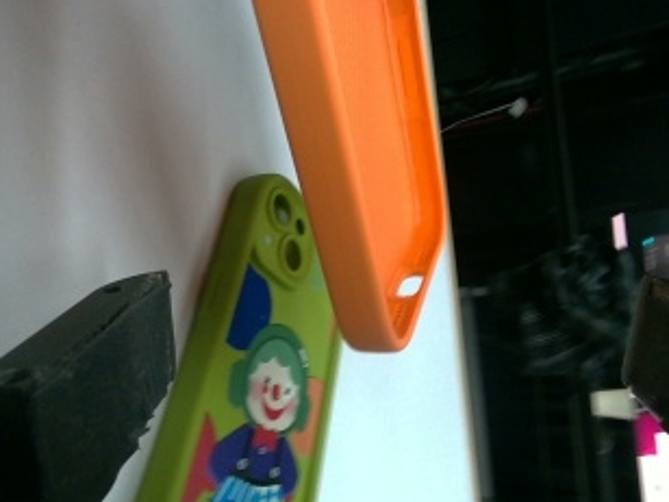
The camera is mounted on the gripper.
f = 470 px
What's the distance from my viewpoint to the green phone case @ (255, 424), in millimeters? 157 mm
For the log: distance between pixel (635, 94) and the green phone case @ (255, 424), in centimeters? 179.8 cm
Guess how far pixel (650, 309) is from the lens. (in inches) 3.1 in
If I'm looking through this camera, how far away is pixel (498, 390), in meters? 1.654 m
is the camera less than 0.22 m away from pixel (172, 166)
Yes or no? Yes
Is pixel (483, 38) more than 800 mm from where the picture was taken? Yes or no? Yes
